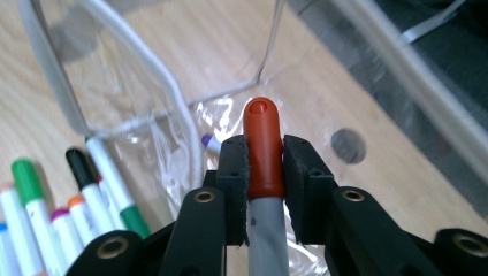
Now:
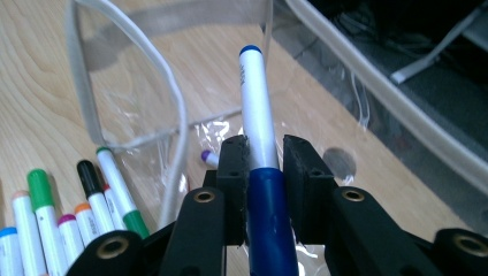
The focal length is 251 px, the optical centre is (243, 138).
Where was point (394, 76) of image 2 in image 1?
[405, 35]
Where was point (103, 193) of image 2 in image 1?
[97, 184]
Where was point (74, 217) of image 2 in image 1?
[68, 212]
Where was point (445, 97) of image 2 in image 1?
[456, 58]
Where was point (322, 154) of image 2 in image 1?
[330, 138]
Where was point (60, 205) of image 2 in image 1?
[52, 197]
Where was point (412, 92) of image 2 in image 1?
[422, 53]
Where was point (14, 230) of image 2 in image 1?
[4, 227]
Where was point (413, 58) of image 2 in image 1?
[428, 14]
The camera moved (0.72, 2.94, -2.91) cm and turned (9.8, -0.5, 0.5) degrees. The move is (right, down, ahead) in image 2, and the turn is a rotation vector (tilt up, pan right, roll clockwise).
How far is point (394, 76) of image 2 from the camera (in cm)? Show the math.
Match in image 1: (405, 35)
Lens distortion: small
With the camera's turn undone = (405, 35) rotated by (-9.8, 0.5, -0.5) degrees = (399, 81)
Parallax in x = 399 - 394 = 5 px, too small to triangulate
Estimated depth: about 150.0 cm
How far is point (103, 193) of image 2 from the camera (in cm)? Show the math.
Match in image 1: (97, 184)
Lens distortion: small
With the camera's turn undone = (97, 184) rotated by (-9.8, 0.5, -0.5) degrees = (94, 231)
Parallax in y = 231 - 193 = 38 px
Pixels from centre = 231 - 138 = 93 px
Depth = (focal length * move down - pixels from centre * move ahead) / parallax = (251 * 2.94 - 93 * (-2.91)) / 38 = (737.94 - (-270.63)) / 38 = 1008.57 / 38 = 26.5 cm
